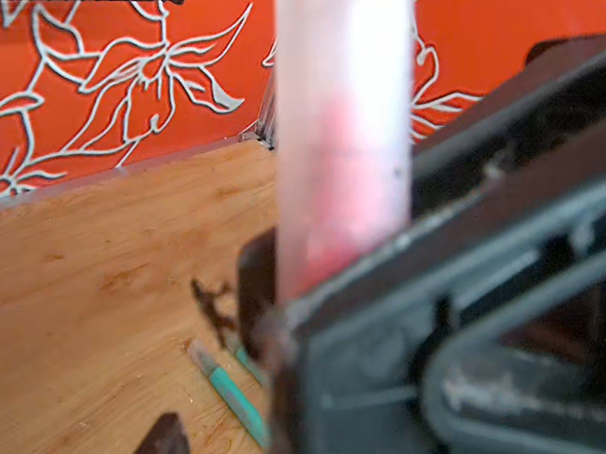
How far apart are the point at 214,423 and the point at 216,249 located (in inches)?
8.35

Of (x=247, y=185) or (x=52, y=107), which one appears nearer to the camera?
(x=52, y=107)

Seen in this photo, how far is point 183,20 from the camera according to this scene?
0.641 meters

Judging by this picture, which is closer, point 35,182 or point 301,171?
point 301,171

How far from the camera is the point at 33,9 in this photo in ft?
1.592

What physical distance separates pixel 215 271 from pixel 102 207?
0.161 meters

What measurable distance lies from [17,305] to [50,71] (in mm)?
240

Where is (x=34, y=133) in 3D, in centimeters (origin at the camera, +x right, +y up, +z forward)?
(-31.4, 10.4, 57.3)

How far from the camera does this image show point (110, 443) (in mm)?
419

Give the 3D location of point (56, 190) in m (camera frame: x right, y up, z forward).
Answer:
(-0.302, 0.045, 0.609)

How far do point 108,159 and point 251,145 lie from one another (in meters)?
0.245

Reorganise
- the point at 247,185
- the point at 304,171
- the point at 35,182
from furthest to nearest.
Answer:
the point at 247,185 > the point at 35,182 > the point at 304,171

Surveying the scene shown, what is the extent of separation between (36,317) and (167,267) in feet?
0.463

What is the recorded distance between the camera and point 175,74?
68.6 centimetres

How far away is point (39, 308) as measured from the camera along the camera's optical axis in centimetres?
48.2

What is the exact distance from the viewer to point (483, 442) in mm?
57

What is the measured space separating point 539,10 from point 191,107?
0.501m

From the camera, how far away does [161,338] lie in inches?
19.84

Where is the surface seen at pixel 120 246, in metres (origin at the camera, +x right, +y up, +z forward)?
(-0.206, -0.018, 0.572)

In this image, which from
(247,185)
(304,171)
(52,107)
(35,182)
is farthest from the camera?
(247,185)

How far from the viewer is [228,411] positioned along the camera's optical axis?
47.3cm

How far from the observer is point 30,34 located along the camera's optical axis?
497 millimetres
